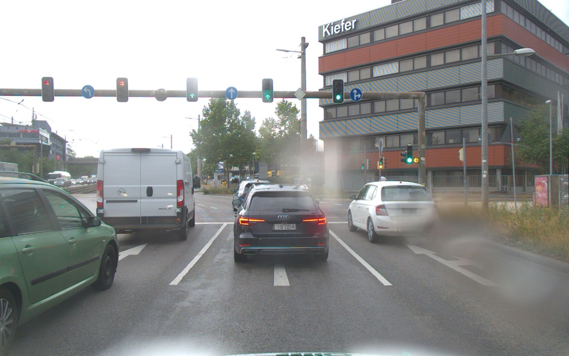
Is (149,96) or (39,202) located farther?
(149,96)

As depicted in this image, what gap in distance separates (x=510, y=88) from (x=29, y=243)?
5444cm

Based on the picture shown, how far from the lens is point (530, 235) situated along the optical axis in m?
10.3

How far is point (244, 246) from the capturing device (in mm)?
8006

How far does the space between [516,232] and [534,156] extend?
117 ft

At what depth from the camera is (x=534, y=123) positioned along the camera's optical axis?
1689 inches

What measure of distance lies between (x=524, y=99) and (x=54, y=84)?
46.9m

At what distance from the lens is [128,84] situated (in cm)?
2151

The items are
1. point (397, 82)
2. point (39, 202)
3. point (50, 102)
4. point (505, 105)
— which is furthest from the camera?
point (397, 82)

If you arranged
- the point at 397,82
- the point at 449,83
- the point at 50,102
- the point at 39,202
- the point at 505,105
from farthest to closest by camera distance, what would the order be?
the point at 397,82, the point at 449,83, the point at 505,105, the point at 50,102, the point at 39,202

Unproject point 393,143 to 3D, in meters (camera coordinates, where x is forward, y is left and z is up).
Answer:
(54.55, -11.91, 3.41)

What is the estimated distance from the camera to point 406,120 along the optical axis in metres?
52.8

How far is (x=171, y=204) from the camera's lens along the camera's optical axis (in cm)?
1126

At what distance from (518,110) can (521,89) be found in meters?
3.16

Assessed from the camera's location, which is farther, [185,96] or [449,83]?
[449,83]

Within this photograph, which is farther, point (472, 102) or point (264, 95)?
point (472, 102)

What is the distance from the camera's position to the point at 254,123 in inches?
2125

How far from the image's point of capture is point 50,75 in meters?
21.0

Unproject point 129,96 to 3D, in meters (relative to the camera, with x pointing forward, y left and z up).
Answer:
(21.63, 7.23, 3.37)

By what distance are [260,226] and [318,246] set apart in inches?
40.2

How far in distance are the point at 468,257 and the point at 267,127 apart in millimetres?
38114

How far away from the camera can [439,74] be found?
164ft

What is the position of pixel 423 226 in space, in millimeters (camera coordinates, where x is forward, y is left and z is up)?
(11100, -3121, -1134)
